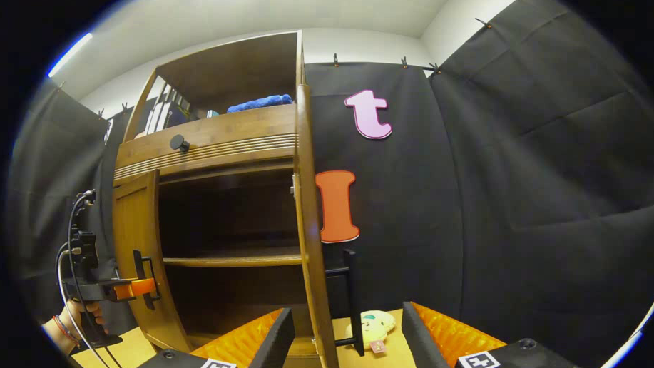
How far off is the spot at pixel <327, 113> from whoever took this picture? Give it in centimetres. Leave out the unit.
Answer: 96.3
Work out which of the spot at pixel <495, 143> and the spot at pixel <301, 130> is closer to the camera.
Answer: spot at pixel <301, 130>
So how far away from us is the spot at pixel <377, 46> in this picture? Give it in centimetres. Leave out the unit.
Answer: 119.0
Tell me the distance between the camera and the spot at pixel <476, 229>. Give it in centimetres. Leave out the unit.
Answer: 78.3
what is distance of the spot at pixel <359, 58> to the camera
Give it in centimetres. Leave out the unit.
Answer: 113.9
